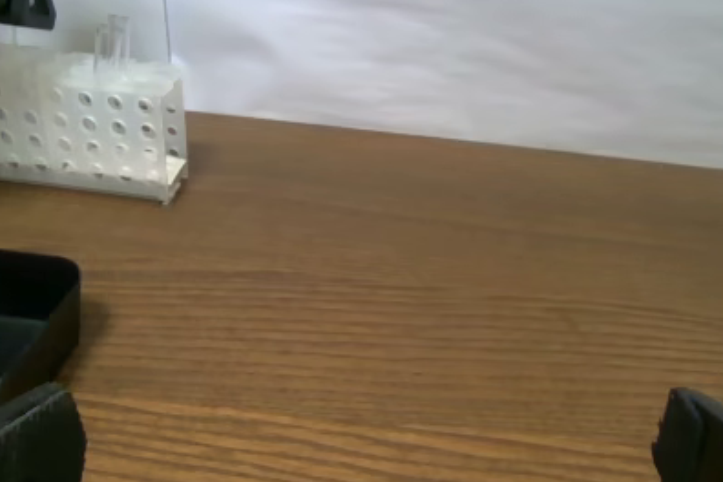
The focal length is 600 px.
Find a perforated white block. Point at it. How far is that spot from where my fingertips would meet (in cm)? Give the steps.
Where the fingertips would meet: pixel (369, 423), depth ~ 9.9 cm
Perforated white block: pixel (48, 121), depth ~ 44.6 cm
Ahead = object depth - fingertip depth = 44.6 - 9.9 = 34.7 cm
Right of the fingertips ~ -23.9 cm
Down from the fingertips ~ -11.9 cm
Total distance = sqrt(ahead**2 + right**2 + down**2) = sqrt(34.7**2 + (-23.9)**2 + (-11.9)**2) = 43.8 cm
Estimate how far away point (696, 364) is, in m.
0.383
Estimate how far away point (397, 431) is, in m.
0.312
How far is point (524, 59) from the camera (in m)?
0.597
